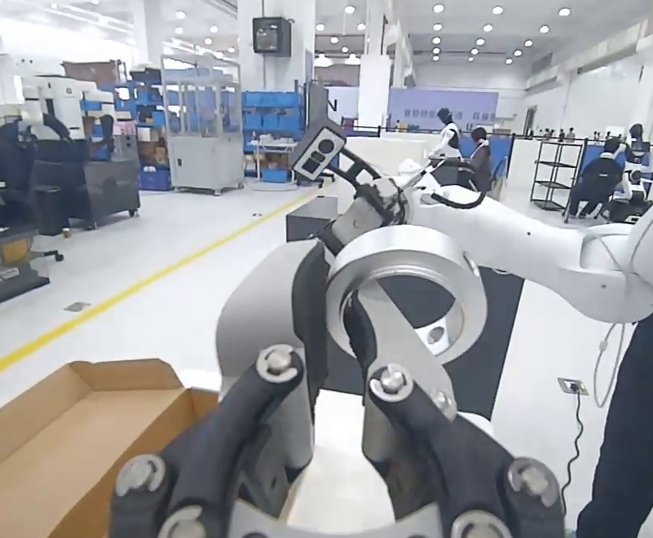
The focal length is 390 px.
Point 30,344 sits 215 centimeters from the camera.
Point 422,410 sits 8 centimeters from the camera.
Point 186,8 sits 665 centimeters from the camera.
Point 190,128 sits 568 centimeters from the camera.
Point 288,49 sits 591 centimeters from the camera.
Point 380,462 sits 9 centimeters from the camera.
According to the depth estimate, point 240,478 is 7 centimeters from the camera.
